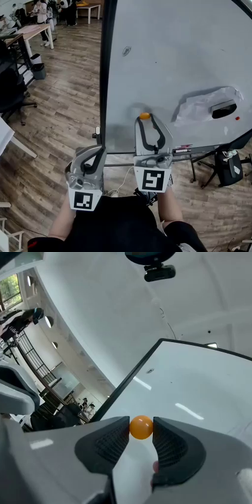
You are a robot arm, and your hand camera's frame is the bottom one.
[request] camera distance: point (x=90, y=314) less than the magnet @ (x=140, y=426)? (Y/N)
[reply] N
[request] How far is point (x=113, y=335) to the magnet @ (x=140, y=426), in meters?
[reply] The distance separating point (x=113, y=335) and the magnet @ (x=140, y=426) is roughly 3.271 meters.
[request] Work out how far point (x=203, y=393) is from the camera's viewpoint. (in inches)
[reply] The distance between the lens and point (x=203, y=393) is 6.0 inches.
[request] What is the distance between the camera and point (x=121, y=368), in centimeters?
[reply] From where the picture was taken, point (x=121, y=368) is about 354.1 centimeters away.
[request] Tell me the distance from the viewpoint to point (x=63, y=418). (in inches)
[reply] The depth of point (x=63, y=418) is 67.2 inches.
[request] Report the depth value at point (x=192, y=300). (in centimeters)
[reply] The range from the camera to point (x=192, y=300) is 119.3 centimeters.
